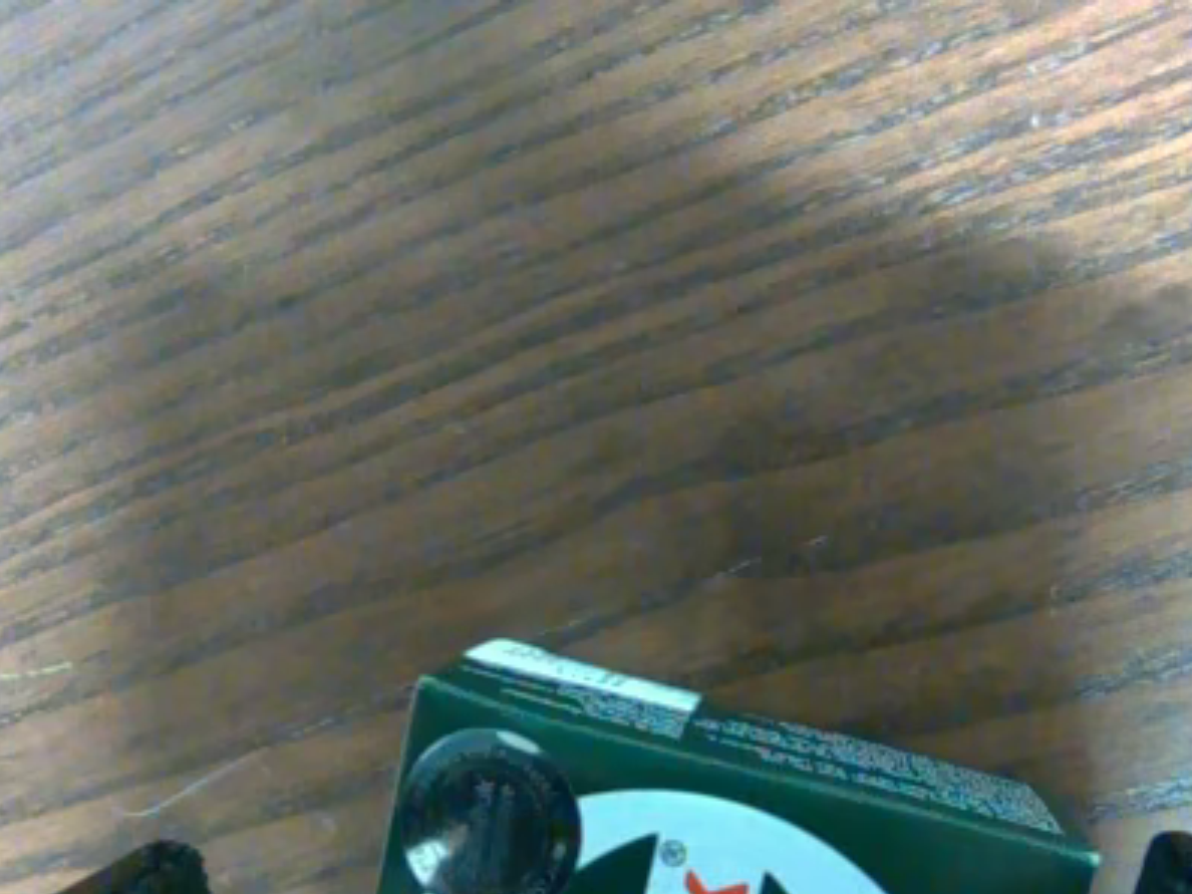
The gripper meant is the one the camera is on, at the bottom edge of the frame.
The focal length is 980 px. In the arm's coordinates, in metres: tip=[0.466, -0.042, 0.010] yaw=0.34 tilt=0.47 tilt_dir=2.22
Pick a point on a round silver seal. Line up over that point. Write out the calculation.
Round silver seal: at (492, 820)
Going straight down, the gripper lands at: (640, 891)
Error right in the picture ≈ -0.012 m
Error up in the picture ≈ 0.008 m
Picture right, in the arm's axes = (cos(yaw), sin(yaw)) = (cos(0.34), sin(0.34)) = (0.943, 0.333)
Picture up, in the arm's axes = (-sin(yaw), cos(yaw)) = (-0.333, 0.943)
Move = error right · picture right + error up · picture up = -0.012 · (0.943, 0.333) + 0.008 · (-0.333, 0.943) = (-0.014, 0.004) m
Goal = tip + move = (0.466, -0.042) + (-0.014, 0.004) = (0.452, -0.038) m
Length of the move = √((-0.014)² + 0.004²) = 0.015 m
Lined up before the move (within 0.02 m)? 0.015 < 0.02, so yes
